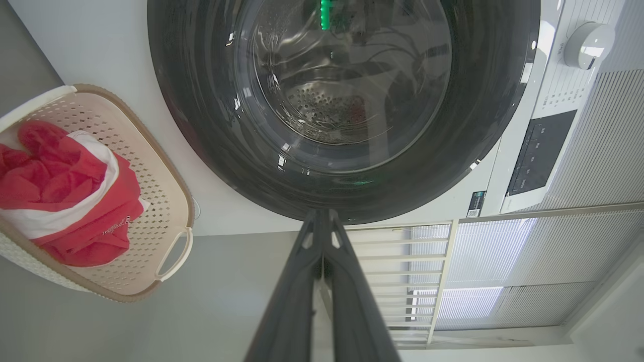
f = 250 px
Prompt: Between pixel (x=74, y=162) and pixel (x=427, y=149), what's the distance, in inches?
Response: 17.8 in

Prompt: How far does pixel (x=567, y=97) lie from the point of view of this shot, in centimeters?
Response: 34.0 cm, roughly.

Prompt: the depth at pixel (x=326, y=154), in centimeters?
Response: It's roughly 44.0 cm from the lens.

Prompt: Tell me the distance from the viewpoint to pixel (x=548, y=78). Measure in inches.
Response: It's about 12.8 in away.

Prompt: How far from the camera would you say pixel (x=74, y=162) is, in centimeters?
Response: Depth: 27.1 cm.

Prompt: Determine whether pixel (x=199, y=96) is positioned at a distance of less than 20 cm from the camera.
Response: No

